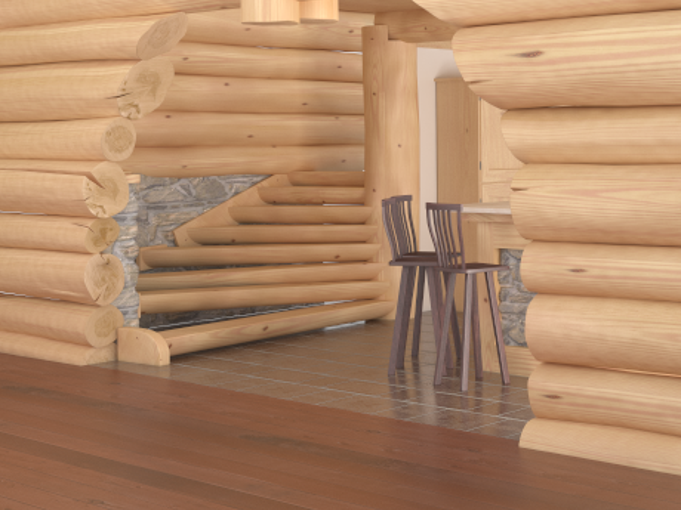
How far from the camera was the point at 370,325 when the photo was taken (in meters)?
12.7

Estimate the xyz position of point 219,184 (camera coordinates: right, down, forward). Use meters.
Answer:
(-1.20, -0.72, 13.35)

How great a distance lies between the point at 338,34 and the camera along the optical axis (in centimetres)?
1411

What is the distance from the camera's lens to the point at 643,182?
695cm

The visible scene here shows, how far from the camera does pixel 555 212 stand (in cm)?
735

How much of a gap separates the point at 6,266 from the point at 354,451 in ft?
16.5

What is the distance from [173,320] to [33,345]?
194 cm

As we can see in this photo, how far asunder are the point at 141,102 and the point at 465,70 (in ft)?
12.4

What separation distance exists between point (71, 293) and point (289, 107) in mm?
3748

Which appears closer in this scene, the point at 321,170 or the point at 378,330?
the point at 378,330

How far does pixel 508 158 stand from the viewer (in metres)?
13.6

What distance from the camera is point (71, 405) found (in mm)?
9252

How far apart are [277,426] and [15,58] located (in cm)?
482

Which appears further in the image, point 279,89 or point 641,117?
point 279,89

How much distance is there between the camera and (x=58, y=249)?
1114cm

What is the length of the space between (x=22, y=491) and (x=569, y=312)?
119 inches

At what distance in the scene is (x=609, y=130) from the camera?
719cm

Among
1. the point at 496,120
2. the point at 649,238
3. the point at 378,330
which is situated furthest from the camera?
the point at 496,120

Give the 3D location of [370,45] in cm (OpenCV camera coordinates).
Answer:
(29, -207, 1291)

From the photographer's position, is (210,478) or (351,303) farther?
(351,303)

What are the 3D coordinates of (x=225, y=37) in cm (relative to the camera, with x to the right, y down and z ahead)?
(-114, -216, 1312)

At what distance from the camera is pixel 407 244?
35.0 ft

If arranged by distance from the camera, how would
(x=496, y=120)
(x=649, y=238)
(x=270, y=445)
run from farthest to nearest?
(x=496, y=120) > (x=270, y=445) > (x=649, y=238)
